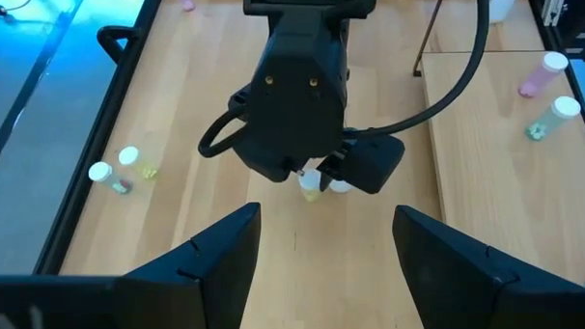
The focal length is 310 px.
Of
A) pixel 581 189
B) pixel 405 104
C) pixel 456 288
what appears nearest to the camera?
pixel 456 288

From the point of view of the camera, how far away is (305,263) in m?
0.405

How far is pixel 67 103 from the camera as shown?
1.718m

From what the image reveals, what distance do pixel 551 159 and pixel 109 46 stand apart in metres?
0.736

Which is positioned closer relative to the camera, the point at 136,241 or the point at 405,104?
the point at 136,241

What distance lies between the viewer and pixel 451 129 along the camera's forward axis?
0.417m

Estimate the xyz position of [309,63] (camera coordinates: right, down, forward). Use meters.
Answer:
(0.009, -0.053, 0.164)

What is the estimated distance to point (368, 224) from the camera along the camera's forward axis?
1.374 ft

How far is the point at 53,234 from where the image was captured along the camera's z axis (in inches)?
17.05

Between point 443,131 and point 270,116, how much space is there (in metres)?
0.314

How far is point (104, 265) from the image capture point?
0.427 m

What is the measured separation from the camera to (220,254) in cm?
6.9

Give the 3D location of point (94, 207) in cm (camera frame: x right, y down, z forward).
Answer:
(-29.2, 6.4, 46.4)

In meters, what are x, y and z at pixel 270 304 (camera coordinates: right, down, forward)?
(-0.027, 0.175, 0.389)

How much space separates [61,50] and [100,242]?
2004 mm

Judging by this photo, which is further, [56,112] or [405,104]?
[56,112]

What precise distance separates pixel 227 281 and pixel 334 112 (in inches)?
5.13

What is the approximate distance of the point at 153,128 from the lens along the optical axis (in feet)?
1.690

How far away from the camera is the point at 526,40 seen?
0.527m

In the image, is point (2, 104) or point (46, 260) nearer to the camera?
point (46, 260)

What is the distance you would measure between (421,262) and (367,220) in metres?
0.347

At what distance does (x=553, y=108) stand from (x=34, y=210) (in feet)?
6.190

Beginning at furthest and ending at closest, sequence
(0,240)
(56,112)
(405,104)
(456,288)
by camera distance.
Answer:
(56,112) > (0,240) > (405,104) > (456,288)
